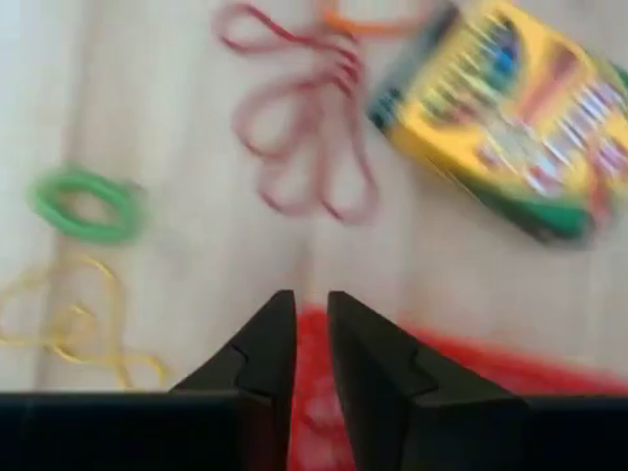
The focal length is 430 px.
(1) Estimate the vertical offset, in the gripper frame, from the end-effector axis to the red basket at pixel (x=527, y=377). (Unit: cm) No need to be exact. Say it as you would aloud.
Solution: down by seven centimetres
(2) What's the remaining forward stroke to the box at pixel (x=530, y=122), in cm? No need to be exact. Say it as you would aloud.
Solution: nine centimetres
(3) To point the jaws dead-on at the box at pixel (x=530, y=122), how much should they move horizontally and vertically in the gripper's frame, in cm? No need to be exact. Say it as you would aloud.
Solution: right by ten centimetres; up by four centimetres
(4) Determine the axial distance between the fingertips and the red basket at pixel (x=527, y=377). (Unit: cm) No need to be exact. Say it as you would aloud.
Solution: seven centimetres
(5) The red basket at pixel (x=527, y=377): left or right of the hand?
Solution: right
